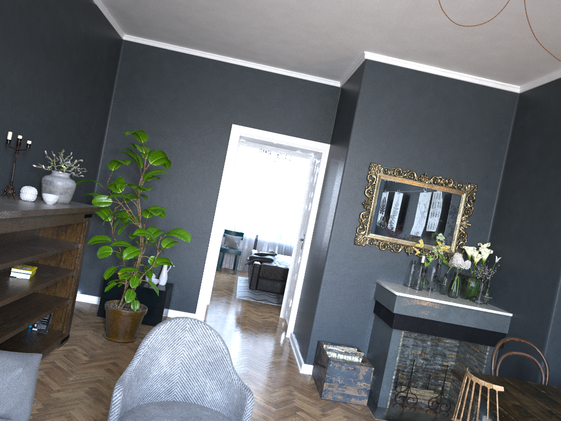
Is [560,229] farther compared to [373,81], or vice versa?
[373,81]

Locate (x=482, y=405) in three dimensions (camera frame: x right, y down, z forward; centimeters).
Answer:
(170, 157, 408)

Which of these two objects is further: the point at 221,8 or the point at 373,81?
the point at 373,81

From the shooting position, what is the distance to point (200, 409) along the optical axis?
2.38 m

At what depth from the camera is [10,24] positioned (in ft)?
10.1

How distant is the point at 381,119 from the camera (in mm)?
4483

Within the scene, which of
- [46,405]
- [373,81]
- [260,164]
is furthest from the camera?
[260,164]

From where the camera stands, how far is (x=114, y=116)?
5407 mm

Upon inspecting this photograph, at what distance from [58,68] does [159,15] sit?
1145mm

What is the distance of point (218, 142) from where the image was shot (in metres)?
5.50

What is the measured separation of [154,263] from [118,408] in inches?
94.8

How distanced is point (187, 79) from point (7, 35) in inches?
99.1

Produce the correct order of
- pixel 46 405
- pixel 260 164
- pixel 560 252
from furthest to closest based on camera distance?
pixel 260 164 → pixel 560 252 → pixel 46 405

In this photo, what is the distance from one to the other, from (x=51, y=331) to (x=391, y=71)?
3735 millimetres

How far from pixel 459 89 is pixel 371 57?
890 mm

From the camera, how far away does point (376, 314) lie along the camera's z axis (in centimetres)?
443

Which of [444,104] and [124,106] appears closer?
[444,104]

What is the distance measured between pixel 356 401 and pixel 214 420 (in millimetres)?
1986

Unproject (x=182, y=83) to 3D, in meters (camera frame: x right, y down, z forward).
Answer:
(-1.10, -1.52, 5.45)

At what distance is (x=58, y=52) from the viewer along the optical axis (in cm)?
383

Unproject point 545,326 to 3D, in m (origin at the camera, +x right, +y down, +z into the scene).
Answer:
(1.95, 0.79, 3.57)

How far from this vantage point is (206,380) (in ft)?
8.07

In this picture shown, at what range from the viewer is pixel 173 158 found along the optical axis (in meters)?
5.47
